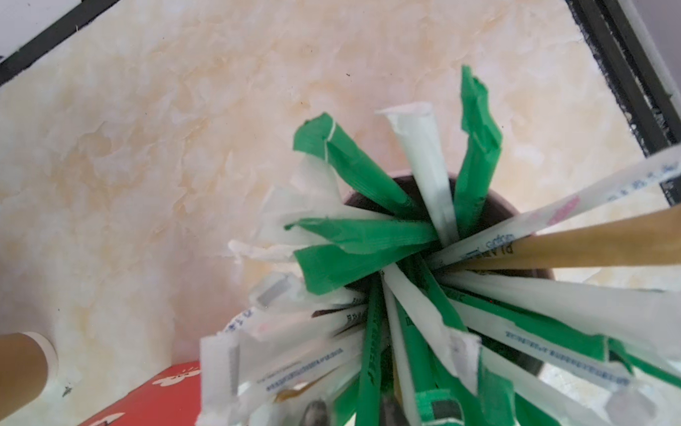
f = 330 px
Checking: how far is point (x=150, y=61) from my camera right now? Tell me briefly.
Maybe 33.0 cm.
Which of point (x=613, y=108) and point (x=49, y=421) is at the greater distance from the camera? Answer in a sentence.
Point (x=49, y=421) is more distant.
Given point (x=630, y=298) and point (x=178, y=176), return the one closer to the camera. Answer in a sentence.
That's point (x=630, y=298).
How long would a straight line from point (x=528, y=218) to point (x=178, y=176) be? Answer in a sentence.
The distance is about 30.5 cm.
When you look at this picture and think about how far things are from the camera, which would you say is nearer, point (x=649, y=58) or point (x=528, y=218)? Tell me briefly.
Looks like point (x=528, y=218).
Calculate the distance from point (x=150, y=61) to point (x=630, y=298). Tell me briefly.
~38.8 cm
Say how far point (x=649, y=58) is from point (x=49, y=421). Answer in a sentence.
I'd say 67.3 cm.
